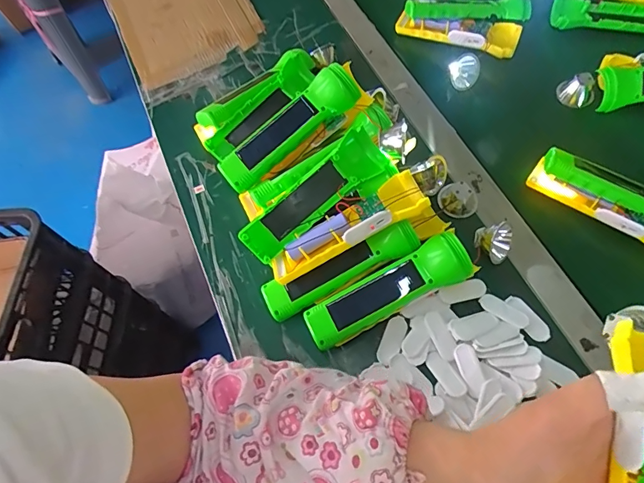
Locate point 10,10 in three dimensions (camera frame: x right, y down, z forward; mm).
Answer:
(-742, -552, 1054)

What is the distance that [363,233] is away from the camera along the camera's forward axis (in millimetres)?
392

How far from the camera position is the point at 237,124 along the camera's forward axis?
50.5cm

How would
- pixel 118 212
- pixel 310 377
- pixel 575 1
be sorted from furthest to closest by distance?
pixel 118 212
pixel 575 1
pixel 310 377

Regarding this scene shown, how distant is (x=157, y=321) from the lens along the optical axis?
0.95 meters

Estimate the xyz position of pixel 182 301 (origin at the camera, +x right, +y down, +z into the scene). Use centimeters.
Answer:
(-33.1, 14.3, 103.9)

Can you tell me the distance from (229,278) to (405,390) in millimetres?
242

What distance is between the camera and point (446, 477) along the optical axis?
0.25 m

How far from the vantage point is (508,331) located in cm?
39.8

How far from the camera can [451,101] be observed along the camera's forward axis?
0.56 m

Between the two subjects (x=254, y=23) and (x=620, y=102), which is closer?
(x=620, y=102)

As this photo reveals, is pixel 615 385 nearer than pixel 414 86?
Yes

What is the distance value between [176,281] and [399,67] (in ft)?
2.38

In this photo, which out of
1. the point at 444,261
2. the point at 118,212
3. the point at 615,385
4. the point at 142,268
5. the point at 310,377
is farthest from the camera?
the point at 142,268

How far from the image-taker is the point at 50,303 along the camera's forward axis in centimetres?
68.1

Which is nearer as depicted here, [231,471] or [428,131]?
[231,471]

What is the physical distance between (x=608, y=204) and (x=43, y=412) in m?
0.51

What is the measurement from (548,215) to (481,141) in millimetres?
144

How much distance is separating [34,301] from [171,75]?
38.7 cm

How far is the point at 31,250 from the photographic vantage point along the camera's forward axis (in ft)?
1.98

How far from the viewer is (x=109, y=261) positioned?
95.6cm

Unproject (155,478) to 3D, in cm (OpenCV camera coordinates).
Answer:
(-10.6, 15.1, 27.7)

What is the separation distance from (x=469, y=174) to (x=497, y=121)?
0.450 ft
